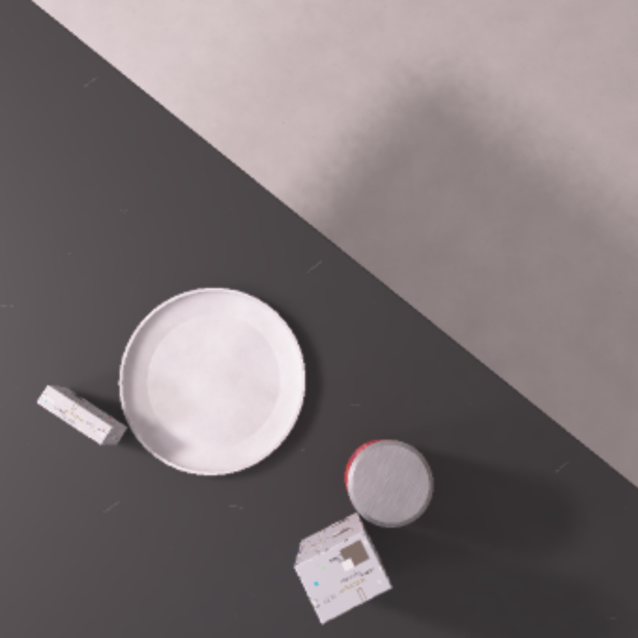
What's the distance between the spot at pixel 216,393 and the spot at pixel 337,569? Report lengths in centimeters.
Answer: 24.7
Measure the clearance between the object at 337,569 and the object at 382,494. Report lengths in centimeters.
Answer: 0.5
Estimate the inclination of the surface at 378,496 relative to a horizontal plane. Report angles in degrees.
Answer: 0
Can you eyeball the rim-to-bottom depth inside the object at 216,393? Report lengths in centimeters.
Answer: 1.1
